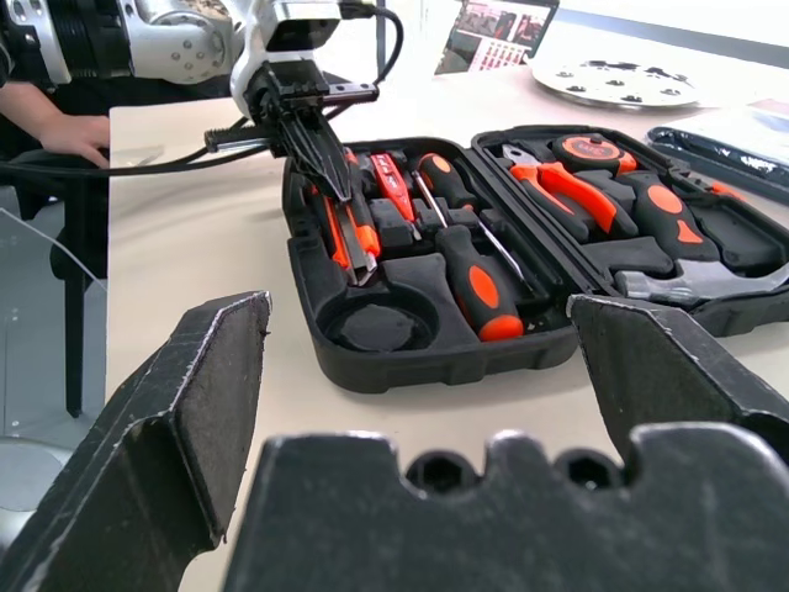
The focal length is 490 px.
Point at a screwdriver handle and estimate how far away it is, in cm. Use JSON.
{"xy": [483, 296], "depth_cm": 25.1}
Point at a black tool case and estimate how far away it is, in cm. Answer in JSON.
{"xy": [396, 332], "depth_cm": 24.3}
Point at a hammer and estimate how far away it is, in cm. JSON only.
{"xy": [703, 280], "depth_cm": 27.0}
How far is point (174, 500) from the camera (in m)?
0.063
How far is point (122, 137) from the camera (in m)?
0.487
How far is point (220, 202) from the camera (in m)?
0.381
